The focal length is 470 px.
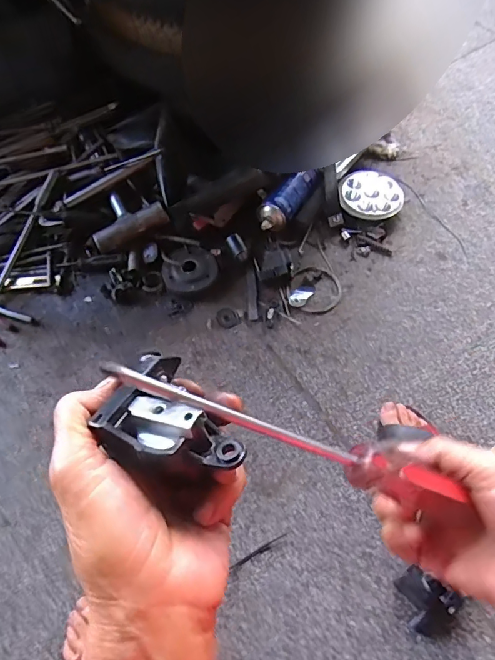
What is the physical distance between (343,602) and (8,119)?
1129mm

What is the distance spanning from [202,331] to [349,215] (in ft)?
1.245

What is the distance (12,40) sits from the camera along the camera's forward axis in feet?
3.162

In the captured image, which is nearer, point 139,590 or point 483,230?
point 139,590

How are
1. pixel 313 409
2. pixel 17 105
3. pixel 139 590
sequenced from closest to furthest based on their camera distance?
pixel 139 590 < pixel 313 409 < pixel 17 105

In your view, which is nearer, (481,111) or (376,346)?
(376,346)

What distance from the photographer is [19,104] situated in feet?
3.374

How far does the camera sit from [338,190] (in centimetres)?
92.7

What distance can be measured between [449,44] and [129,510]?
4.650 ft

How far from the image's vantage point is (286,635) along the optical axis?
610mm

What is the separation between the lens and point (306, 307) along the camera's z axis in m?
0.859

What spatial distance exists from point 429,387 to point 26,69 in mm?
1037

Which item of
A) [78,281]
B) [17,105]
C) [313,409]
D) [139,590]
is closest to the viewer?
[139,590]

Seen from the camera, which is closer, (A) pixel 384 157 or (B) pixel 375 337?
(B) pixel 375 337

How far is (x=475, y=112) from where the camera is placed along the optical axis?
1109 mm

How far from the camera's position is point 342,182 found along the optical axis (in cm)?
95.9

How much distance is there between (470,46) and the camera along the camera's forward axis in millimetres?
1205

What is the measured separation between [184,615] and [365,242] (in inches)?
33.04

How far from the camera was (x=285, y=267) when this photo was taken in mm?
866

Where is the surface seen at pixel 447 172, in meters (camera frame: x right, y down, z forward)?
(0.438, -0.345, 1.024)

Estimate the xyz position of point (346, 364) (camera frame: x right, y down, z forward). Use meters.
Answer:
(0.170, 0.059, 0.803)

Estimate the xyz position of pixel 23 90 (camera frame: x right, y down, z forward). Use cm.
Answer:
(-48.8, -52.1, 101.8)

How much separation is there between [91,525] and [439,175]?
1051 mm
